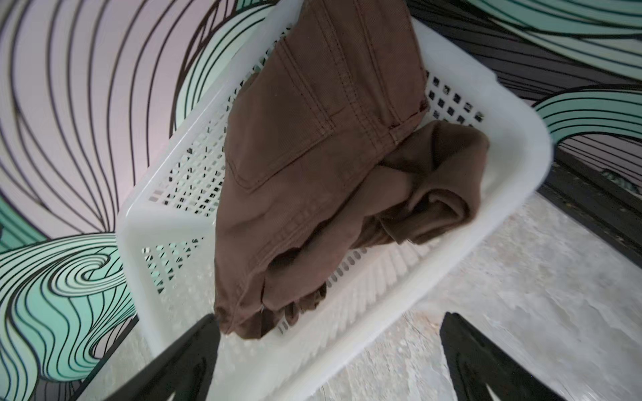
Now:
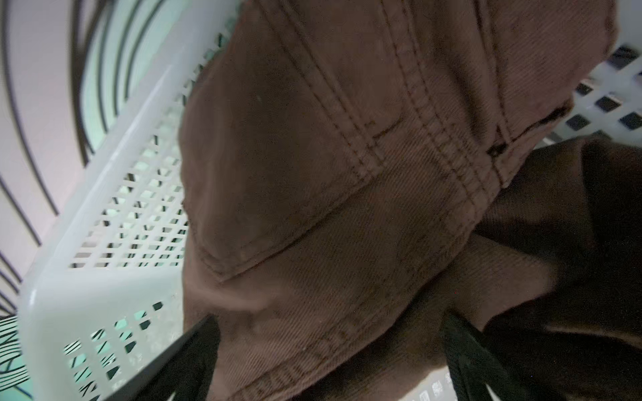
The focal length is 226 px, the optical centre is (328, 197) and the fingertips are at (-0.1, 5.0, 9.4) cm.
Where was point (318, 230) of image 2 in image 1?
[299, 159]
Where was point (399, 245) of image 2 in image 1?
[338, 167]
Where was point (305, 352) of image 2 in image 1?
[290, 221]
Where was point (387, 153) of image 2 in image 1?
[336, 124]
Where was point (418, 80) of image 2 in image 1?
[351, 89]
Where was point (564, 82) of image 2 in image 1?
[411, 92]
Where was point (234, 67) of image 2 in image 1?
[265, 80]
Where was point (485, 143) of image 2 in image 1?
[385, 122]
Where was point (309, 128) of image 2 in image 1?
[297, 109]
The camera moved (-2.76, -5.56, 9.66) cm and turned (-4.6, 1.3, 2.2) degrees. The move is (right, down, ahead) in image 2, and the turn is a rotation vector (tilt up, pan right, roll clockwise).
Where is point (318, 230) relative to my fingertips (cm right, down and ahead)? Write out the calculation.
Match in image 1: (299, 159)
Lens distortion: small, but non-square pixels can throw off triangulation
Depth ~ 9.5 cm
Right of the camera = (x - centre x) * depth / focal length = (318 - 328) * 9.5 / 226 = -0.4 cm
Down from the camera = (y - centre y) * depth / focal length = (230 - 197) * 9.5 / 226 = 1.4 cm
Offset = (right, down, depth) - fingertips = (-0.4, 1.4, 9.5) - (-0.1, 5.0, 9.4) = (-0.3, -3.6, 0.1) cm
Between the fingers? no
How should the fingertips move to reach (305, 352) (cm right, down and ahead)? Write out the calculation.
Match in image 1: (290, 221)
Lens distortion: small
Without the rotation = (290, 221) rotated by (4.6, -1.3, -2.2) degrees = (286, 204)
Disparity in y = 204 - 352 = -148 px
Pixels from centre = 204 - 197 = 7 px
Depth = (focal length * move down - pixels from centre * move ahead) / disparity = (226 * (-5.56) - 7 * 9.66) / (-148) = (-1256.56 - 67.62) / (-148) = -1324.18 / (-148) = 8.9 cm
Right of the camera ~ -1.0 cm
Down from the camera ~ 5.7 cm
Offset = (right, down, depth) - fingertips = (-1.0, 5.7, 8.9) - (-0.1, 5.0, 9.4) = (-0.9, 0.7, -0.5) cm
Between the fingers? yes
